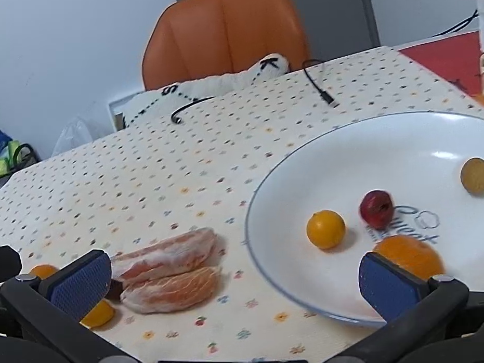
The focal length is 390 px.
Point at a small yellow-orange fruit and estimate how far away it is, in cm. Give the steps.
Position in the image: (326, 228)
Edge pixels: (315, 245), (337, 214)
Span in the image = √((337 - 315)² + (245 - 214)²) = 38 px
Physical span ≈ 2.5 cm
Distance from the camera = focal length · physical span / span in the image = 390 · 2.5 / 38 = 25.7 cm
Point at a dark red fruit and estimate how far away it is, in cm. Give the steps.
Position in the image: (376, 208)
Edge pixels: (368, 227), (386, 191)
Span in the image = √((386 - 368)² + (227 - 191)²) = 40 px
Physical span ≈ 2.7 cm
Distance from the camera = focal length · physical span / span in the image = 390 · 2.7 / 40 = 26.3 cm
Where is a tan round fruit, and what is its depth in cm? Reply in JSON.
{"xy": [479, 176], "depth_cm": 22.6}
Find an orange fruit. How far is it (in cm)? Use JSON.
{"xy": [411, 255], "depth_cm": 17.5}
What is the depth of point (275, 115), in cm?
48.5
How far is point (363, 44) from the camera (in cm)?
181.6
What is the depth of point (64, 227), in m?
0.408
